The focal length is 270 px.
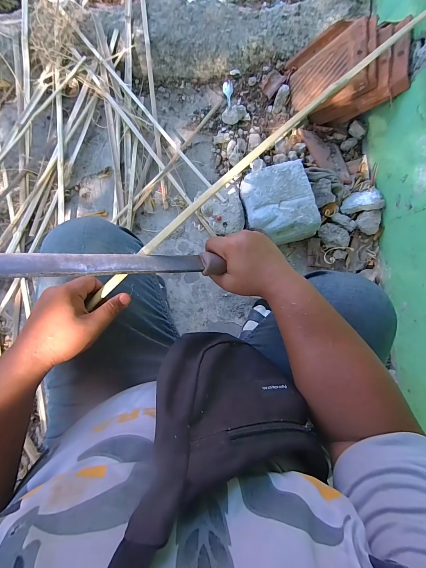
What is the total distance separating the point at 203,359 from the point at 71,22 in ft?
3.711

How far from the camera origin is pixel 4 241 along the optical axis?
0.787 m

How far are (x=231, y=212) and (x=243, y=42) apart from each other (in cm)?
60.0

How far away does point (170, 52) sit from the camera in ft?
2.951

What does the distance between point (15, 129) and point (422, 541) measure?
119.5 cm

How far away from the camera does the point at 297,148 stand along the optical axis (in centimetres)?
87.9

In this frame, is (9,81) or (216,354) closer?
(216,354)

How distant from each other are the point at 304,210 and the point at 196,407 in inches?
26.19

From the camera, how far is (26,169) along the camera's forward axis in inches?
32.61

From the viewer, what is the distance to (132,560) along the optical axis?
0.156 meters

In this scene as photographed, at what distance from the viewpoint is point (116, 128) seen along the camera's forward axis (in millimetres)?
861

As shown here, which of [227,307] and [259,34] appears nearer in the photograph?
[227,307]

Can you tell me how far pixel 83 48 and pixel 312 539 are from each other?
1230mm

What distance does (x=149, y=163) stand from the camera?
0.870 metres

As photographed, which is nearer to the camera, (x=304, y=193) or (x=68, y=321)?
(x=68, y=321)

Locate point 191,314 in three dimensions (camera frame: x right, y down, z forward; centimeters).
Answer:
(-6.3, 9.1, 78.9)

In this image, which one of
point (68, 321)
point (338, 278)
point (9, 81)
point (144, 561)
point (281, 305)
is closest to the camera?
point (144, 561)

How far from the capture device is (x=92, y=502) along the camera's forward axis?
7.35 inches

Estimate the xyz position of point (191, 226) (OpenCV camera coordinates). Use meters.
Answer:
(-0.069, -0.182, 0.853)

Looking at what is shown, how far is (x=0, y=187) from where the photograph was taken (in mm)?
827

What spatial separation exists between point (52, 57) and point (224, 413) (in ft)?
3.736

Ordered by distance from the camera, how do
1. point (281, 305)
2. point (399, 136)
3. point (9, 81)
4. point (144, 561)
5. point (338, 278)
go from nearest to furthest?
1. point (144, 561)
2. point (281, 305)
3. point (338, 278)
4. point (399, 136)
5. point (9, 81)

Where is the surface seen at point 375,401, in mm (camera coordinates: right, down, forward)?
(169, 122, 281)
